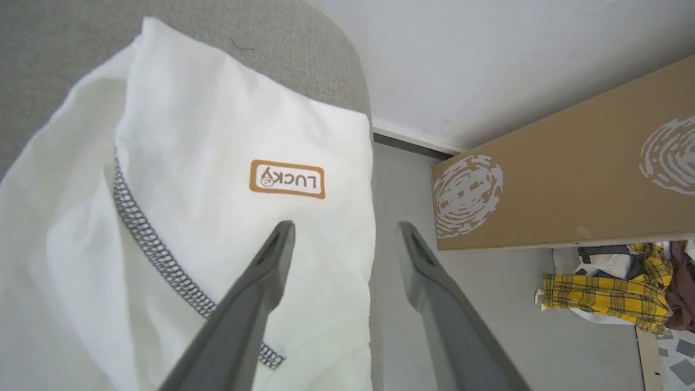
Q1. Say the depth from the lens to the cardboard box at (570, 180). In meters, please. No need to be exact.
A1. 0.49 meters

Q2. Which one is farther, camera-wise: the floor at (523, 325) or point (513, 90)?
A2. the floor at (523, 325)

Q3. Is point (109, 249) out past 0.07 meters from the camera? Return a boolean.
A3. true

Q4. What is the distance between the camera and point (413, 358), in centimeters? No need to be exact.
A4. 59 centimeters

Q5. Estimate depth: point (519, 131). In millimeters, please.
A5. 575 millimeters

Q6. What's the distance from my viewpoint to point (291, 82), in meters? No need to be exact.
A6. 0.22 meters

